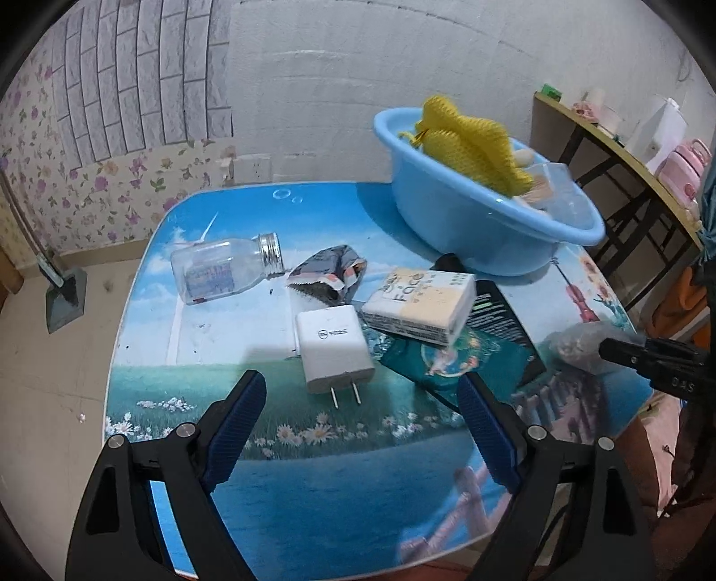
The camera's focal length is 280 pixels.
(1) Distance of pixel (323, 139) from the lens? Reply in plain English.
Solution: Approximately 26.3 inches.
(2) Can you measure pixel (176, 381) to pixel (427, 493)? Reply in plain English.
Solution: Roughly 6.7 inches in a straight line.
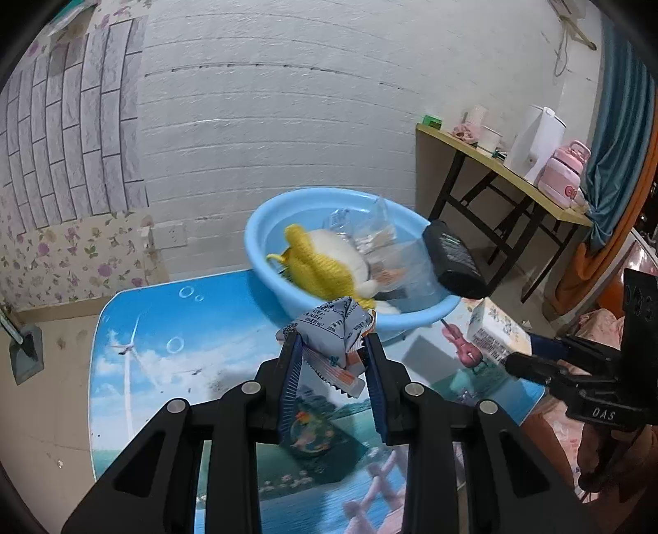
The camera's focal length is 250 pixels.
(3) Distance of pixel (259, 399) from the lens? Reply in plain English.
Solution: Approximately 2.9 inches.
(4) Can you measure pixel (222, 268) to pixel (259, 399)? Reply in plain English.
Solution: Roughly 35.1 inches in a straight line.
